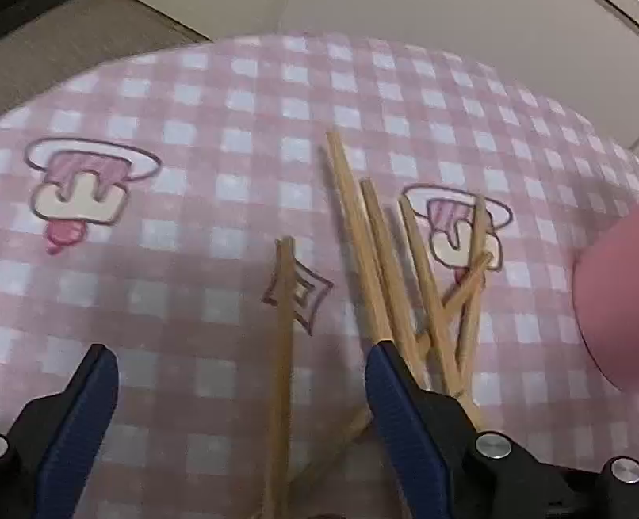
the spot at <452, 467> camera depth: 7.9cm
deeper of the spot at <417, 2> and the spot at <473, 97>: The spot at <417, 2>
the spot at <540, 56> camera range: 37.1cm
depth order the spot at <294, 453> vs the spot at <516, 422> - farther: The spot at <516, 422>
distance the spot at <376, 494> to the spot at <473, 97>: 20.4cm
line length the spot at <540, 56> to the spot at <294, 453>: 38.3cm
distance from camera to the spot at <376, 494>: 14.1cm
